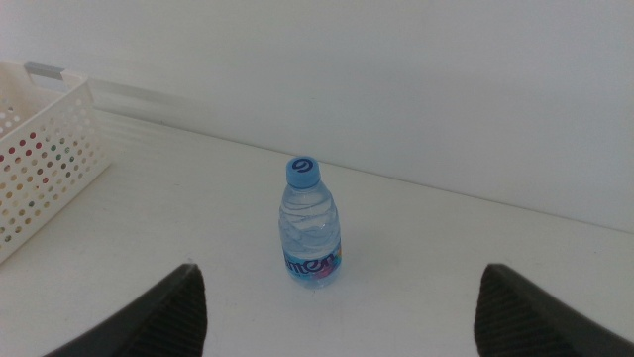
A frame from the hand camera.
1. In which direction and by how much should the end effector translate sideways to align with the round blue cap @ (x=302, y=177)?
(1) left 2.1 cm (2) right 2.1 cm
1
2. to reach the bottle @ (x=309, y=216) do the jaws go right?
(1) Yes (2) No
2
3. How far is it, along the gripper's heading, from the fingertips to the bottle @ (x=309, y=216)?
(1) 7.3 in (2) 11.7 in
2
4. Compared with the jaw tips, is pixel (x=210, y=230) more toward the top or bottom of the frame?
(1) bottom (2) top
2
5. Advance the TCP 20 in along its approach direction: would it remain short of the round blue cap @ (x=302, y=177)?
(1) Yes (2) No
2
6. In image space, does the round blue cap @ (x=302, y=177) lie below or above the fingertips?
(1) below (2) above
2
